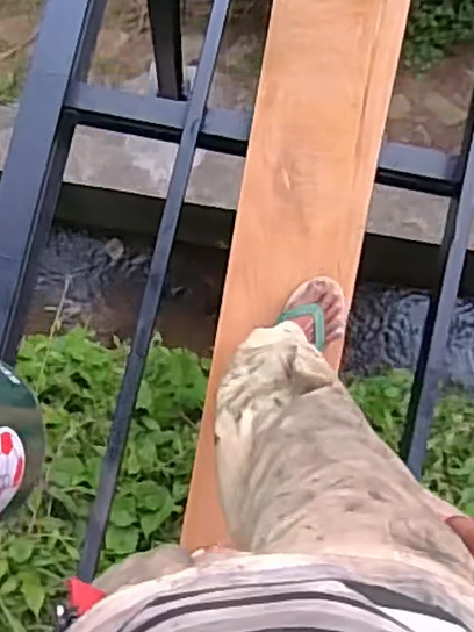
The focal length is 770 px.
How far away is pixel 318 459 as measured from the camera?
773mm

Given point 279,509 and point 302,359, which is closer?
point 279,509

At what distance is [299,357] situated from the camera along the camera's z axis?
1.070 metres

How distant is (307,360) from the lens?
1064 millimetres

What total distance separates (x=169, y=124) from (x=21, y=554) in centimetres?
93.7

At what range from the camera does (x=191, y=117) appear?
4.576ft

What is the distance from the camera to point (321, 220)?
1.397m

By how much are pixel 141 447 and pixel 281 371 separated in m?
0.763

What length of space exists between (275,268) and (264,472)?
24.62 inches

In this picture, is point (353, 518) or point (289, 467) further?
point (289, 467)

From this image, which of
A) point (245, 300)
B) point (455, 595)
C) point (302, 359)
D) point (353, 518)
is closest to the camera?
point (455, 595)

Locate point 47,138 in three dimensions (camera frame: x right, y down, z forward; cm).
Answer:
(-36.3, -33.9, 142.8)

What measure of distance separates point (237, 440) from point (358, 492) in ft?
1.037

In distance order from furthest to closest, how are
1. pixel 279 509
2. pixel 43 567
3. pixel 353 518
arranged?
pixel 43 567
pixel 279 509
pixel 353 518

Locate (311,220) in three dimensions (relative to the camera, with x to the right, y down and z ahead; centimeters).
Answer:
(12.8, -17.2, 139.6)

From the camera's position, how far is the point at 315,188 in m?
1.398

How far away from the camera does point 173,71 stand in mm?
2841

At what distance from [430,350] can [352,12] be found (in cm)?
62.8

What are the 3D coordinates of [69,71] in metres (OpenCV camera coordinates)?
(-0.322, -0.469, 1.439)

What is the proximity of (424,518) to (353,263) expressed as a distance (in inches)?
31.77

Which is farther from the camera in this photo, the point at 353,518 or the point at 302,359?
the point at 302,359

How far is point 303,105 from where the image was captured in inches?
55.70

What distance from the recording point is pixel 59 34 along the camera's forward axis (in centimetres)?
141.9
